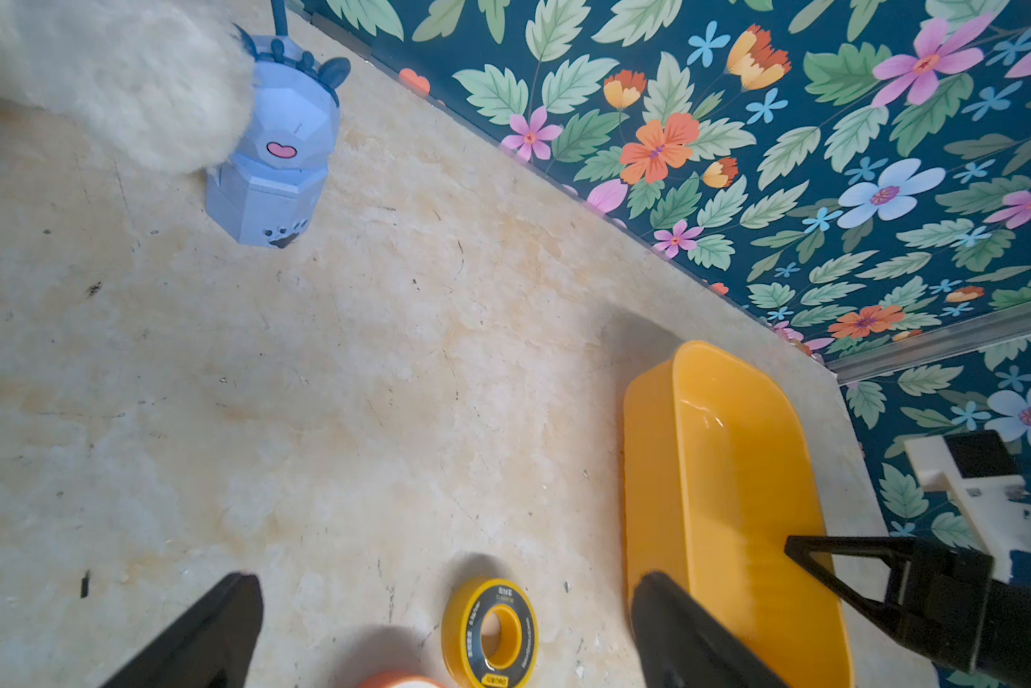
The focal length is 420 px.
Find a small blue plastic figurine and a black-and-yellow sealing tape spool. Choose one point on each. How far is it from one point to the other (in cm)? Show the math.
Small blue plastic figurine: at (267, 185), depth ≈ 21.5 cm
Black-and-yellow sealing tape spool: at (492, 674), depth ≈ 22.5 cm
Gap in the image plane ≈ 26.9 cm
Depth gap = 22.5 - 21.5 = 1.0 cm
Total distance = √(gap in the image plane² + depth gap²) = √(26.9² + 1.0²) = 26.9 cm
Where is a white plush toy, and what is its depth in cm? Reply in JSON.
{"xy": [126, 55], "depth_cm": 13.4}
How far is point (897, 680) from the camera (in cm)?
47.2
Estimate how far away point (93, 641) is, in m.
0.165
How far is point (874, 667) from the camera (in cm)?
45.7
